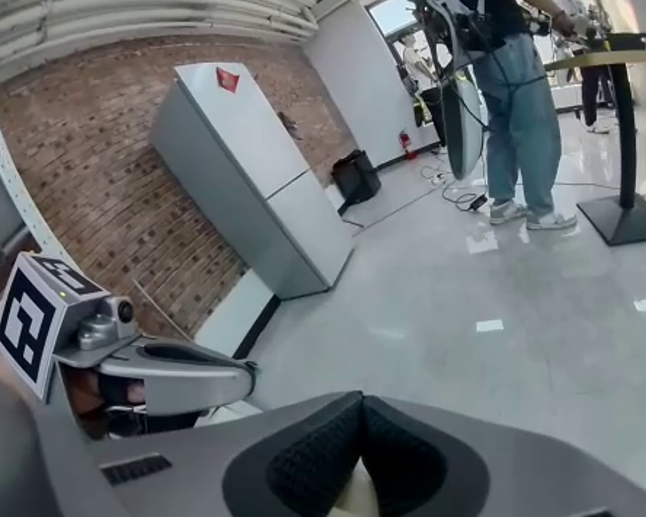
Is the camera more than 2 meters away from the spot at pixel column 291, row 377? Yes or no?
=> no
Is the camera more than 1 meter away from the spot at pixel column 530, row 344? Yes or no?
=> no
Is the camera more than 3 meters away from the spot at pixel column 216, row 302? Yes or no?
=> no
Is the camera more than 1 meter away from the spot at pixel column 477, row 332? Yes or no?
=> no
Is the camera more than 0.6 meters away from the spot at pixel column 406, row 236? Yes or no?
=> yes
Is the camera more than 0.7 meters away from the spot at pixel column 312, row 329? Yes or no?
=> yes
